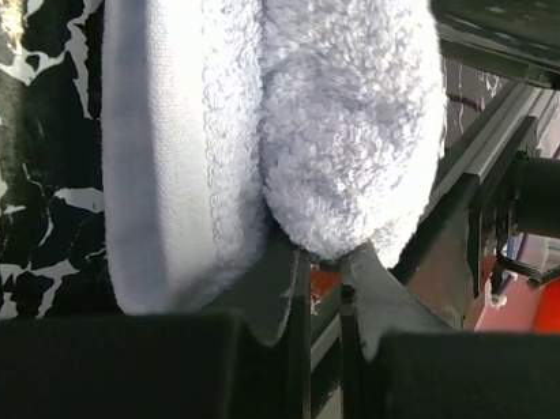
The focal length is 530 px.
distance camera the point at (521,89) 467 millimeters.
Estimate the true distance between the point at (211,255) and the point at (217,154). 21 millimeters.
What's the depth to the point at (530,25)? 119 millimeters.
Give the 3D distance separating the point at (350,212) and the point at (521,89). 423 millimeters.
